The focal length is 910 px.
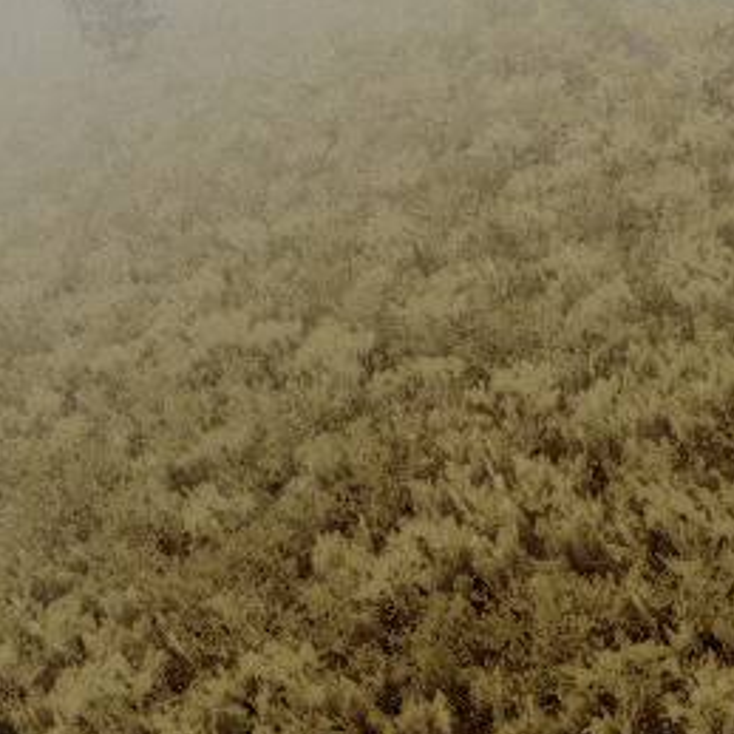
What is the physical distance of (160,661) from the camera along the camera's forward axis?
517 centimetres

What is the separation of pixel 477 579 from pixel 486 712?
1.01m

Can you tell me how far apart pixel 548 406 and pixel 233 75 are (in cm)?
1548

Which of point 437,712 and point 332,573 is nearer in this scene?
point 437,712

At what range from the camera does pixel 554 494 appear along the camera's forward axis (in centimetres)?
523

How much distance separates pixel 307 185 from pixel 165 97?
857 centimetres

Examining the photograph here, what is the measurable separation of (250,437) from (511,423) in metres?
2.11

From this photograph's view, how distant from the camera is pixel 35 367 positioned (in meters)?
10.4

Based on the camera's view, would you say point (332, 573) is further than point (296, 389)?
No

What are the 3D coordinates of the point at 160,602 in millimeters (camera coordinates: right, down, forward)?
(-1305, 1497, 5519)

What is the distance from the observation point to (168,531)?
6.75 metres

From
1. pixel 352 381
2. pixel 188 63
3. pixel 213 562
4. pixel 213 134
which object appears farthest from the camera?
pixel 188 63

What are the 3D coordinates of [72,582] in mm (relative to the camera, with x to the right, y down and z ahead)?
(-2206, 1630, 6569)

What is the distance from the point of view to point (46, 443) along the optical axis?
25.3 feet

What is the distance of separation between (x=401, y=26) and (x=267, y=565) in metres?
13.2

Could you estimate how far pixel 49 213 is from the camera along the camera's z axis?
15.0 metres

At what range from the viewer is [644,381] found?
599 cm

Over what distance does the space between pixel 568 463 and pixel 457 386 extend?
62.4 inches

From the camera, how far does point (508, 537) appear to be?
5017 millimetres

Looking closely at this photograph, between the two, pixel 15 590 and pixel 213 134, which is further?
pixel 213 134

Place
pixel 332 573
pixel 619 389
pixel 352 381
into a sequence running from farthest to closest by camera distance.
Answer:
1. pixel 352 381
2. pixel 619 389
3. pixel 332 573

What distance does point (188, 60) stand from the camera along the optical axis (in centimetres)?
2461

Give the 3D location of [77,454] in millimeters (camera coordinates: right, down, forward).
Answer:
(-2549, 816, 7946)
